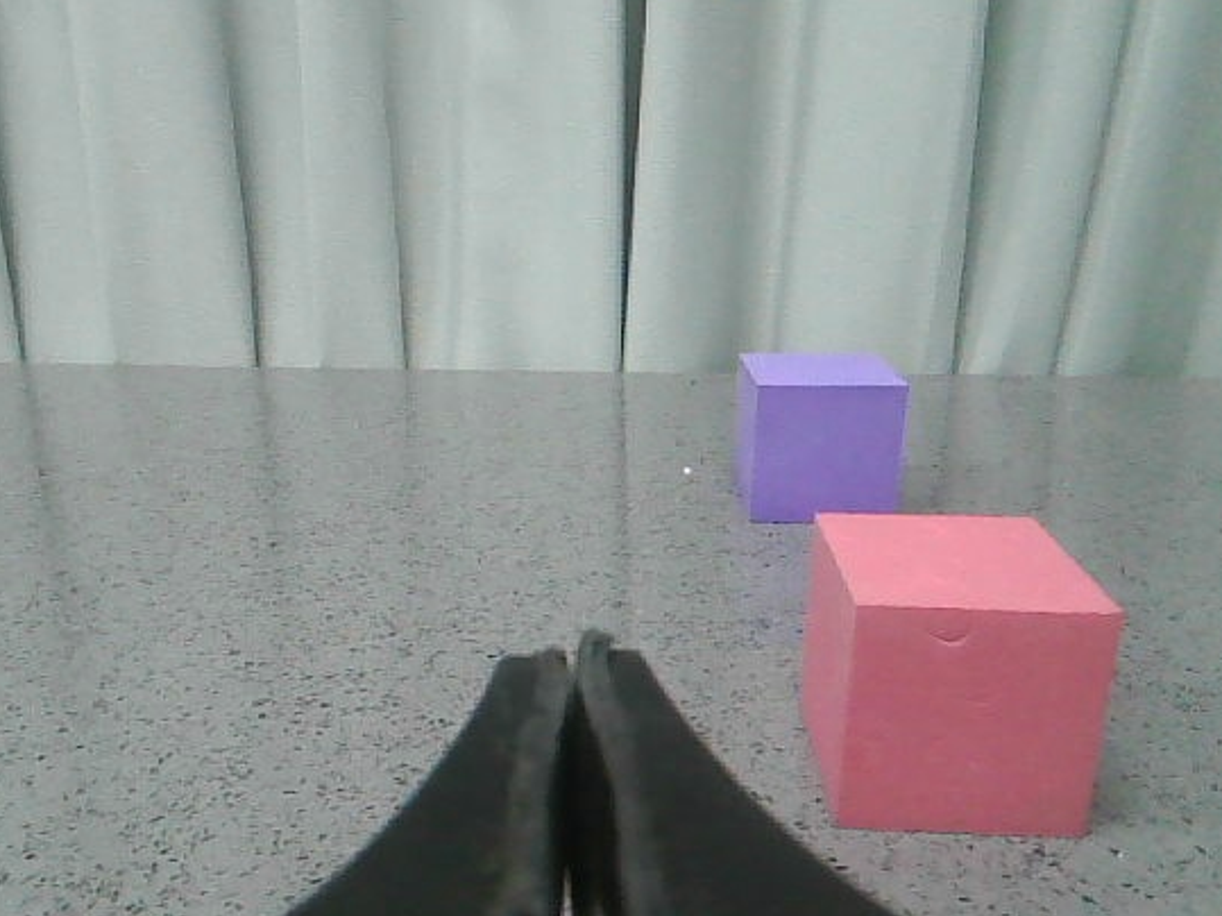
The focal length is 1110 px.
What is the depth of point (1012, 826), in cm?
26.8
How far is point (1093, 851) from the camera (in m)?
0.264
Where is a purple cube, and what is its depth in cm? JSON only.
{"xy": [821, 416], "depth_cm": 45.3}
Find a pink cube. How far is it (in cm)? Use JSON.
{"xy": [962, 638], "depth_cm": 25.4}
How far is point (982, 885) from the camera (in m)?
0.253
